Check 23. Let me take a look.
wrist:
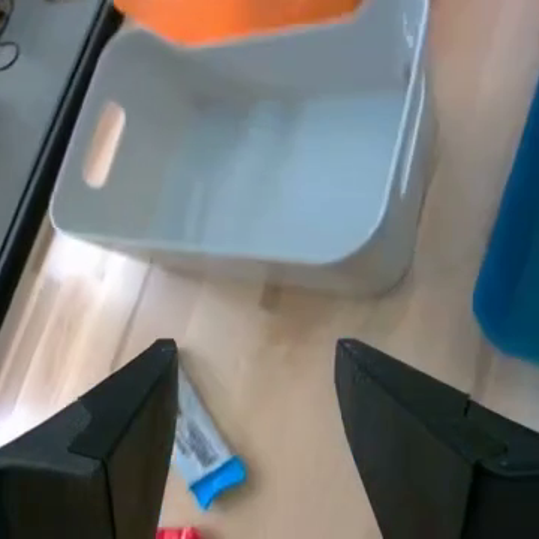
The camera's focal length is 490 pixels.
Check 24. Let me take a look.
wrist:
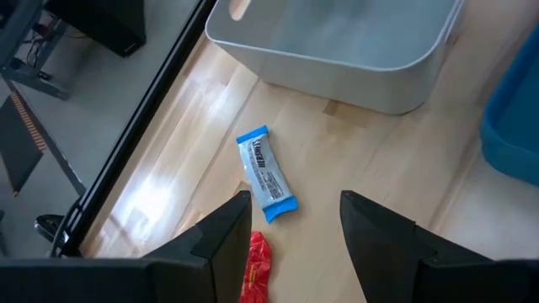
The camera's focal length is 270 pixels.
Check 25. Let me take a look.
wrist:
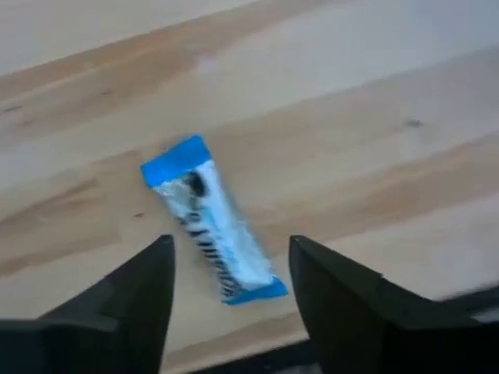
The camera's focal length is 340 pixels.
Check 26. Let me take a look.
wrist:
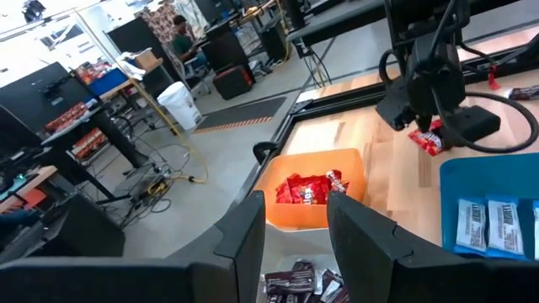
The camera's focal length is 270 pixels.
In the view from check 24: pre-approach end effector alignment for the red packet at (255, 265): Left by 24 mm and down by 115 mm.
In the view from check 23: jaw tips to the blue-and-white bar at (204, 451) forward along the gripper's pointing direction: 116 mm.
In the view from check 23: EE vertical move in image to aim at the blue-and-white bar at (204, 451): Down.
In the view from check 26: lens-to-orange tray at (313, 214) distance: 415 mm.
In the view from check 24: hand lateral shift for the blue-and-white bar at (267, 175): Left by 15 mm.
